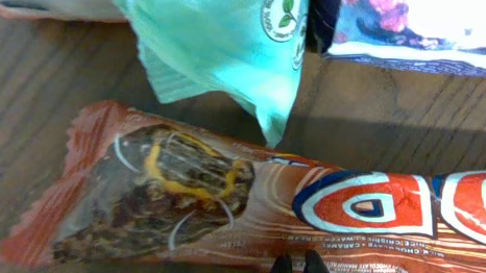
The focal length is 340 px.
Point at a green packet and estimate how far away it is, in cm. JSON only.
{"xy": [219, 21], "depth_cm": 7.1}
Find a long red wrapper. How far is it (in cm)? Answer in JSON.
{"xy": [170, 193], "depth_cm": 8.4}
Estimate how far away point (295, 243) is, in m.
0.09
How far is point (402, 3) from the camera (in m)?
0.07
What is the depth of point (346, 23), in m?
0.07
